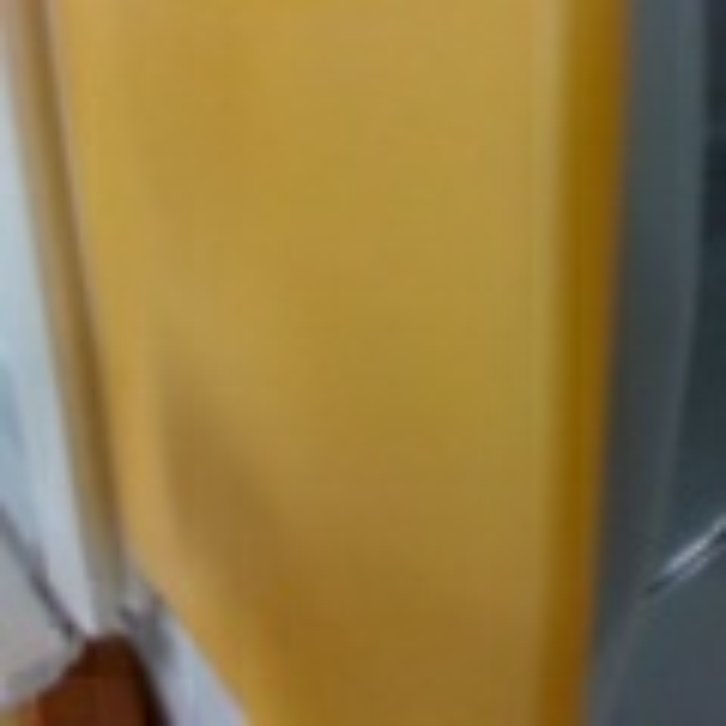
Prompt: Can you tell if the spot at (305, 523) is more than 3 in away from the camera? Answer yes or no.
Response: No

Prompt: Give me the depth of the spot at (190, 202). (in inches)
Response: Around 2.4 in

Prompt: Next, the distance between the spot at (105, 220) and the spot at (650, 692). (in inches)
Response: Around 5.2 in

Prompt: Estimate the distance between the camera and the spot at (402, 130). (in inches)
Response: Around 1.5 in

Prompt: ok so the spot at (650, 692) and the spot at (251, 620), which one is further away from the camera in this shot
Response: The spot at (650, 692)

Prompt: For this image, determine the depth of the spot at (450, 359). (in inches)
Response: Around 1.6 in

